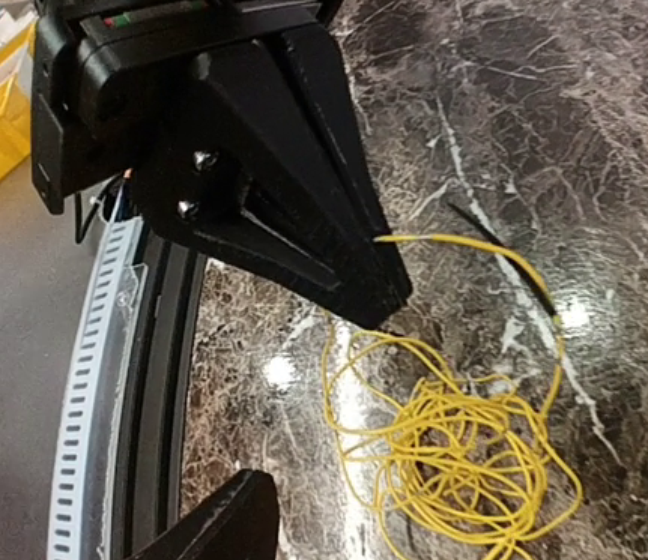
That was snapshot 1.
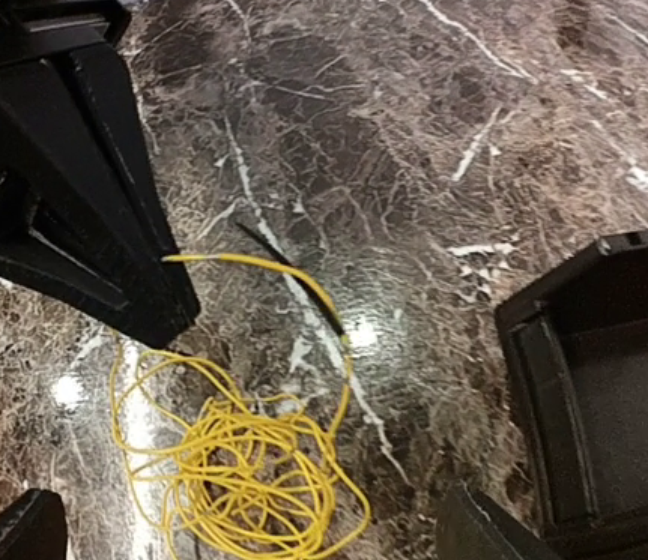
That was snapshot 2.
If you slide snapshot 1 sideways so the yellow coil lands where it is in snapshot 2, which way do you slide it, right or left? Left
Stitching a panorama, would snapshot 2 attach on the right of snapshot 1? Yes
